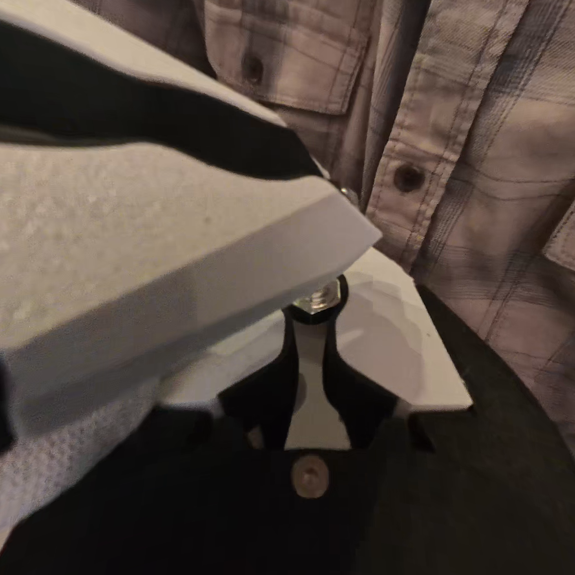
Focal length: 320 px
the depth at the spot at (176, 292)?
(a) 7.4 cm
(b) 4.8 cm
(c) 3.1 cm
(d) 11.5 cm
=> (c) 3.1 cm
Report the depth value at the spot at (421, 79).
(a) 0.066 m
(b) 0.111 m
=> (b) 0.111 m
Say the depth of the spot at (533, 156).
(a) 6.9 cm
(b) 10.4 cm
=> (b) 10.4 cm
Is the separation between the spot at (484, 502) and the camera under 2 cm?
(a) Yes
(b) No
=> (b) No
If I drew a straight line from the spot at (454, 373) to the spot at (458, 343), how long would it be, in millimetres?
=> 9 mm
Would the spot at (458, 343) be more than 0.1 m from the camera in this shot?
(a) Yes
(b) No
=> (b) No
